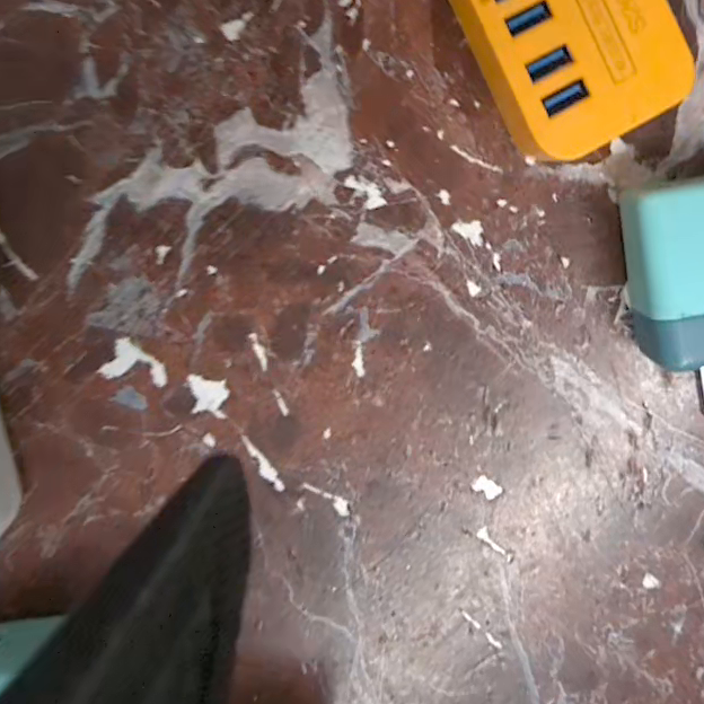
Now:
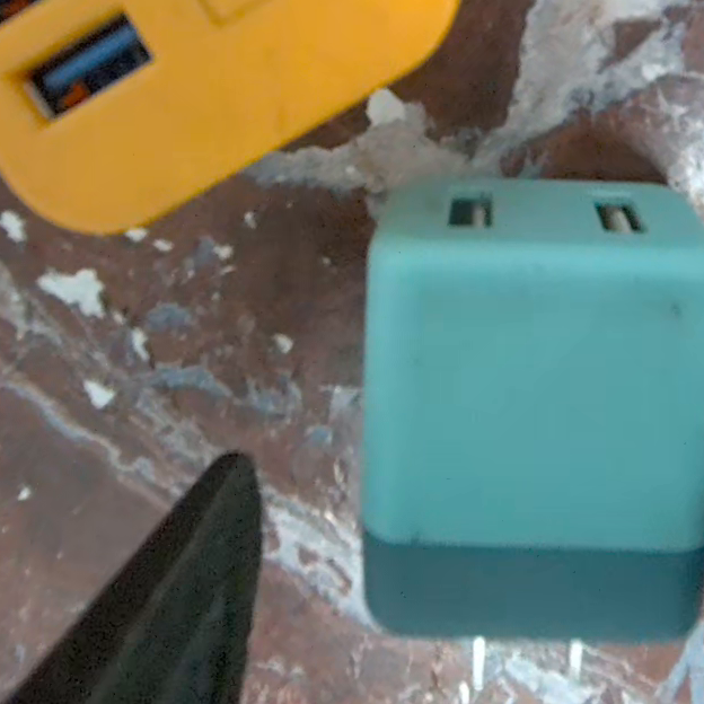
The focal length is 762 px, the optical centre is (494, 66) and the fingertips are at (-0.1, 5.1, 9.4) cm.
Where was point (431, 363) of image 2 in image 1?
[682, 235]
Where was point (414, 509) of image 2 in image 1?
[681, 300]
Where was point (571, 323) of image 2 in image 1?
out of view
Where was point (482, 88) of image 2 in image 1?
[659, 139]
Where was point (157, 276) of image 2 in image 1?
[509, 225]
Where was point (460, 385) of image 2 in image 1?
[688, 237]
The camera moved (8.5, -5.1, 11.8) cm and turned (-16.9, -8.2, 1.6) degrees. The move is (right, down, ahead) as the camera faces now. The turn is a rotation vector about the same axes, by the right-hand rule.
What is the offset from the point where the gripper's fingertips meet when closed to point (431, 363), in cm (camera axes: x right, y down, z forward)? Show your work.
Match in image 1: (682, 235)
Lens distortion: small
Corrected for the turn = (682, 235) rotated by (16.9, 8.2, -1.6) degrees = (800, 3)
Parallax in x = 800 - 431 = 369 px
Pixels from centre = 800 - 494 = 306 px
Depth = (focal length * move right - pixels from centre * move ahead) / parallax = (762 * 8.5 - 306 * 11.8) / 369 = (6477 - 3610.8) / 369 = 2866.2 / 369 = 7.8 cm
Right of the camera: about -0.6 cm
Down from the camera: about 2.8 cm
From the fingertips = (right, down, depth) - fingertips = (-0.6, 2.8, 7.8) - (-0.1, 5.1, 9.4) = (-0.5, -2.3, -1.6) cm
Would the fingertips close on that exact spot? no
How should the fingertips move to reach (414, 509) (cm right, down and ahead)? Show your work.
Match in image 1: (681, 300)
Lens distortion: small
Corrected for the turn = (681, 300) rotated by (16.9, 8.2, -1.6) degrees = (794, 66)
Parallax in y = 66 - 509 = -443 px
Pixels from centre = 66 - 66 = 0 px
Depth = (focal length * move down - pixels from centre * move ahead) / parallax = (762 * (-5.1) - 0 * 11.8) / (-443) = (-3886.2 - 0) / (-443) = -3886.2 / (-443) = 8.8 cm
Right of the camera: about -0.9 cm
Down from the camera: about 4.8 cm
From the fingertips = (right, down, depth) - fingertips = (-0.9, 4.8, 8.8) - (-0.1, 5.1, 9.4) = (-0.8, -0.3, -0.6) cm
Would the fingertips close on that exact spot? yes
